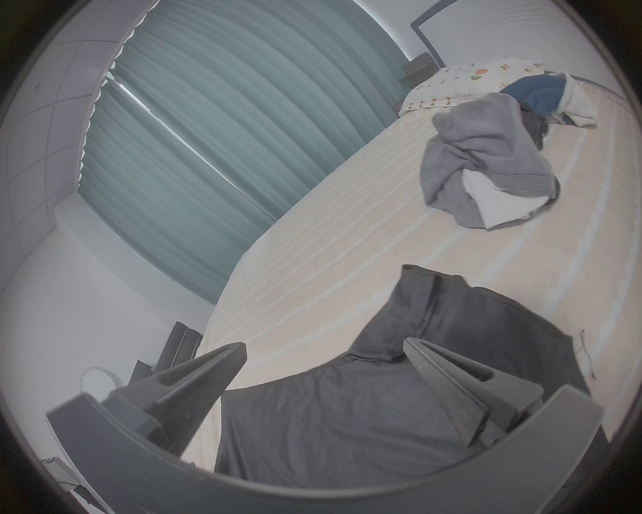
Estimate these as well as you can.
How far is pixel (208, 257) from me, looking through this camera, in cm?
180.1
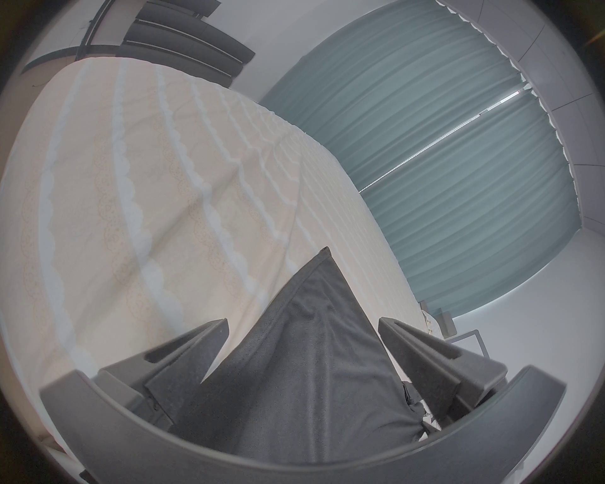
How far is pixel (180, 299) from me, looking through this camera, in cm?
10.3
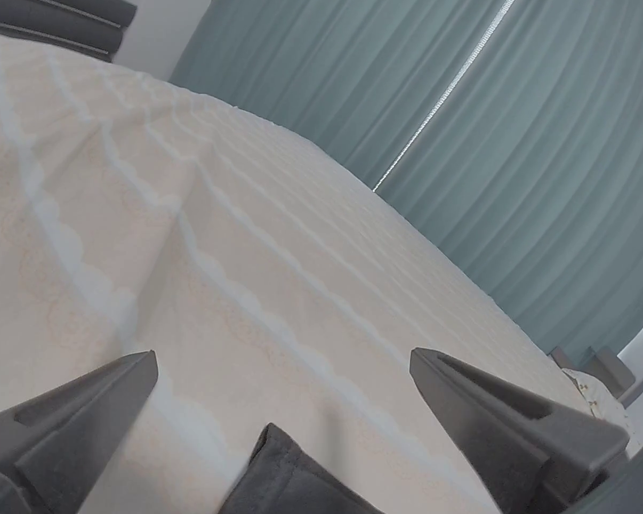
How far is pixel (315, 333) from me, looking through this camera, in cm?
17.7
